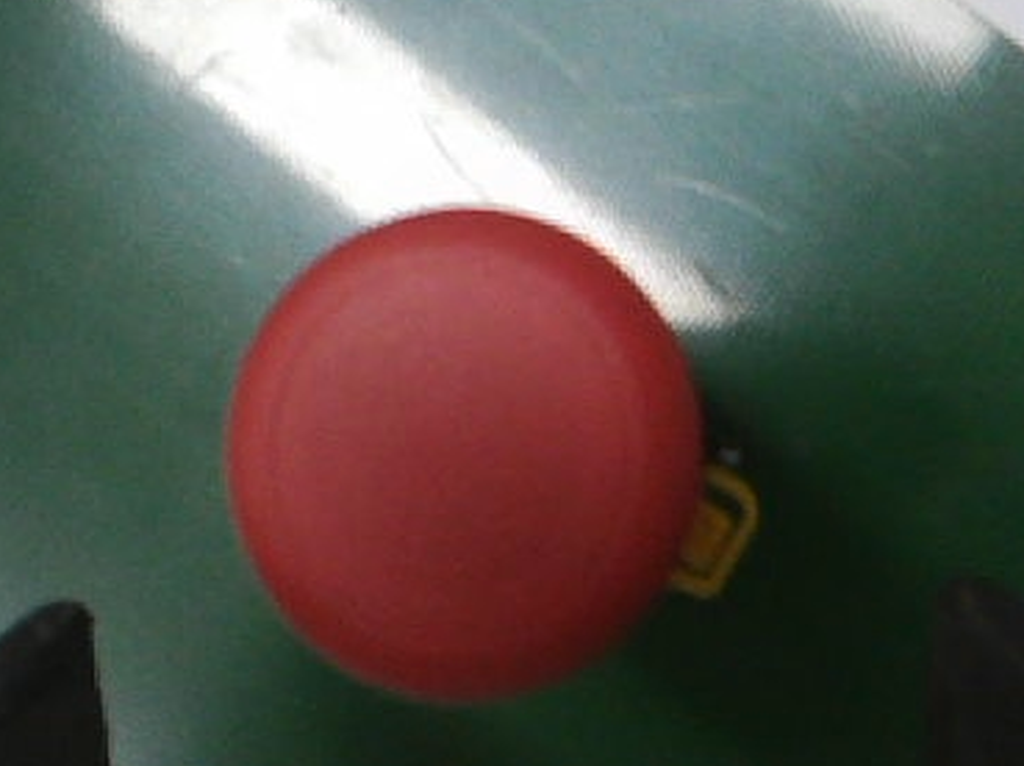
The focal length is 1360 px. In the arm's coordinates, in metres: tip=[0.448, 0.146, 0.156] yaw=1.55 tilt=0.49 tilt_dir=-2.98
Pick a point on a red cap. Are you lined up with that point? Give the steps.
Red cap: pixel (462, 448)
Going straight down, the gripper lands at: (542, 701)
Offset right in the image ≈ -0.005 m
Offset up in the image ≈ 0.022 m
Image right, in the arm's axes = (cos(yaw), sin(yaw)) = (cos(1.55), sin(1.55)) = (0.021, 1.000)
Image up, in the arm's axes = (-sin(yaw), cos(yaw)) = (-1.000, 0.021)
Move = offset right × image right + offset up × image up = -0.005 × (0.021, 1.000) + 0.022 × (-1.000, 0.021) = (-0.022, -0.005) m
Target = tip + move = (0.448, 0.146) + (-0.022, -0.005) = (0.426, 0.141) m
Length of the move = √((-0.022)² + (-0.005)²) = 0.023 m
Lined up (within 0.02 m)? 0.023 ≥ 0.02, so no
